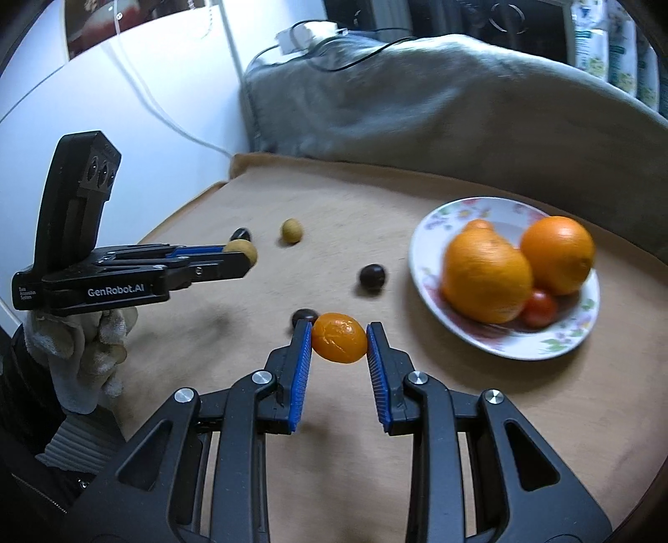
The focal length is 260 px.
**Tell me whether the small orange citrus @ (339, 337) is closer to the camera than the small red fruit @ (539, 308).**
yes

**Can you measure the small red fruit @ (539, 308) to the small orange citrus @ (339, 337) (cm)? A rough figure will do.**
Roughly 15 centimetres.

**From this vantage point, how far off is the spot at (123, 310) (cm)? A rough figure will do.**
It's about 14 centimetres away.

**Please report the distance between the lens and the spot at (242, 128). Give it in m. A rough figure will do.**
Maybe 0.45 metres.

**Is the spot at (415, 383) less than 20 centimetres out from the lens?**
yes

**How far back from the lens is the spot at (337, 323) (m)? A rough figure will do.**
0.12 metres from the camera.

